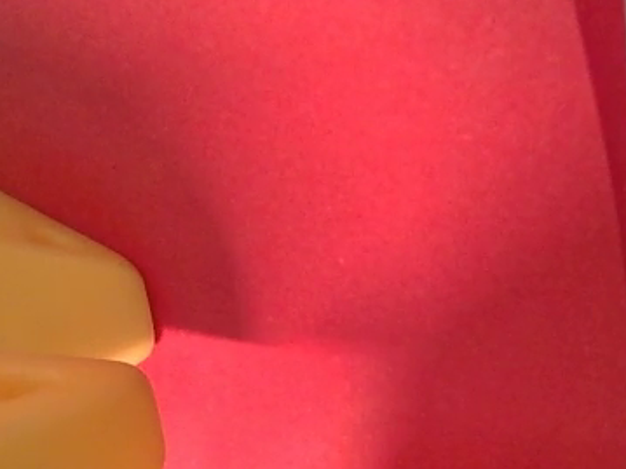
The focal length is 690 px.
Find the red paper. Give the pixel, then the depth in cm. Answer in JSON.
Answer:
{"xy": [384, 145], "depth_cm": 7.5}

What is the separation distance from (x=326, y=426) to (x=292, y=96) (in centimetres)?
4.2

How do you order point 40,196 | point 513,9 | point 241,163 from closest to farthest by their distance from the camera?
1. point 513,9
2. point 241,163
3. point 40,196

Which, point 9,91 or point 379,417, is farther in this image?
point 9,91

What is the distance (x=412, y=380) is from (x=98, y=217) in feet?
0.171

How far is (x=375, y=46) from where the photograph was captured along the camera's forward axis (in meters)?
0.073

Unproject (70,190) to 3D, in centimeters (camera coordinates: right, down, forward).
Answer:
(-3.5, -0.6, 10.4)

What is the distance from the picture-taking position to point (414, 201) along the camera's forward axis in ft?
0.245

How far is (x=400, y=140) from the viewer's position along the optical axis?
0.243 feet

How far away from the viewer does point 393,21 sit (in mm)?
71

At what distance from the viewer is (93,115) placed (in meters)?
0.098

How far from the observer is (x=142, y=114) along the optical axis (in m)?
0.093

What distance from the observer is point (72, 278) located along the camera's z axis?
0.089 metres

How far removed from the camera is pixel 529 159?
0.067 meters

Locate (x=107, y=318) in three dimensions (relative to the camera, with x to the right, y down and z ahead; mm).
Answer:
(-26, 11, 90)

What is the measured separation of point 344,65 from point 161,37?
0.086 ft

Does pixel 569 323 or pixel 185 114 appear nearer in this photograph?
pixel 569 323
